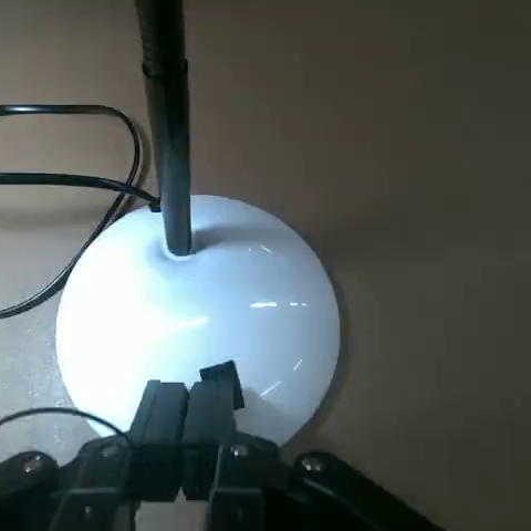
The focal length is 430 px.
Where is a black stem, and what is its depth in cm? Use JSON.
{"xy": [160, 17], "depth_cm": 9.0}
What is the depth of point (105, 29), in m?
0.293
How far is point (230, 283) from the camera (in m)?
0.211
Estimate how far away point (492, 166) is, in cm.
26.1
